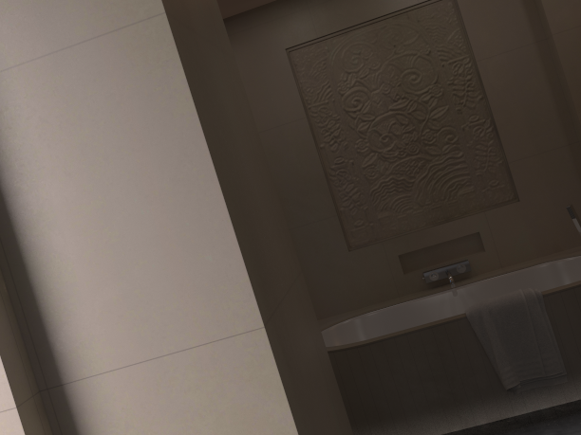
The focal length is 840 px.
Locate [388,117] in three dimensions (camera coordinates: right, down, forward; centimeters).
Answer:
(60, -62, 522)

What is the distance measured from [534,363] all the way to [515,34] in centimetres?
204

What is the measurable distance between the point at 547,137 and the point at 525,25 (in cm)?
68

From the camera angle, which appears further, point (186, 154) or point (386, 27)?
point (386, 27)

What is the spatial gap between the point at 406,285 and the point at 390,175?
69cm

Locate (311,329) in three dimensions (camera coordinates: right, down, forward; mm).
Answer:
(56, 297, 2250)

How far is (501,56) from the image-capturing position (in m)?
5.10

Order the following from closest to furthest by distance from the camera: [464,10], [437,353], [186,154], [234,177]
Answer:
[186,154]
[234,177]
[437,353]
[464,10]

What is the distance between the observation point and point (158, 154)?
5.30ft

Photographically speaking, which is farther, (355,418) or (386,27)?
(386,27)

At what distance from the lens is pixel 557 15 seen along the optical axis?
491 centimetres

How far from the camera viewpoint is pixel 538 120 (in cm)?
510

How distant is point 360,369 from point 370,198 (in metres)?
1.34

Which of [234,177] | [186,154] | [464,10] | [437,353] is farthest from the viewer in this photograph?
[464,10]

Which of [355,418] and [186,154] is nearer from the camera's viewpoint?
[186,154]

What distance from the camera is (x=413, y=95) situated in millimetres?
5197

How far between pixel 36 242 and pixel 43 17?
1.46ft

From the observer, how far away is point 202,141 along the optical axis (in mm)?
1605

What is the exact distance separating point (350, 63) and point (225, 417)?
3.85 m

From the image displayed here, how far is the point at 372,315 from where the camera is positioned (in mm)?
5127

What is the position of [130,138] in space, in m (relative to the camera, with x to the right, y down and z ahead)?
(-0.31, -0.15, 1.62)

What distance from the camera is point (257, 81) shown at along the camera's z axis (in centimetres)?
526

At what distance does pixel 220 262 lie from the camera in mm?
1619
